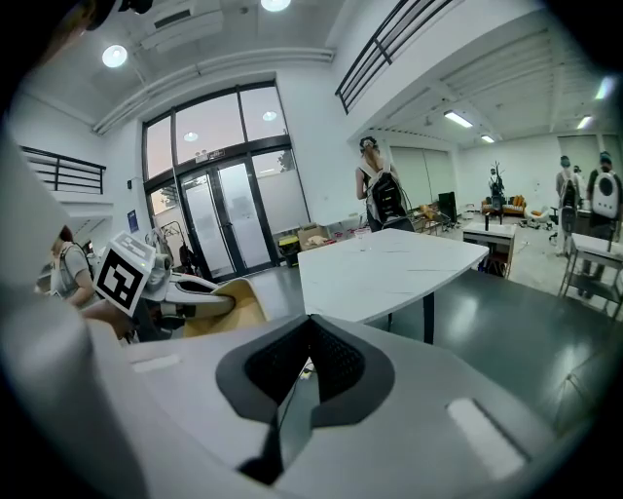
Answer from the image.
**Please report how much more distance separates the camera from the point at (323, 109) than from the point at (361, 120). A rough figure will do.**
0.4m more distance.

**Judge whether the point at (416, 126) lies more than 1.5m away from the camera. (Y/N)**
Y

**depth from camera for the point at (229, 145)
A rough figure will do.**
I'd say 2.4m.

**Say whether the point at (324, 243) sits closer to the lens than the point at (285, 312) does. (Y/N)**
N

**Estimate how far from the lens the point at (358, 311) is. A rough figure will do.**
Maybe 0.3m.

